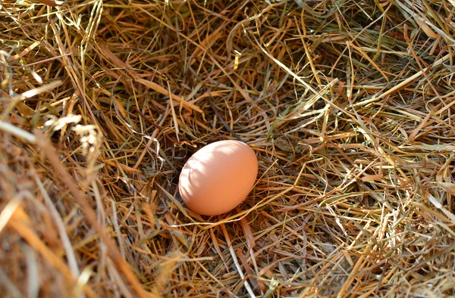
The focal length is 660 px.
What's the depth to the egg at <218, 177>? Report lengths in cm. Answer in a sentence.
In this image, the depth of the egg at <218, 177> is roughly 40.8 centimeters.
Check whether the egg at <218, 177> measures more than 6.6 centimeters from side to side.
No
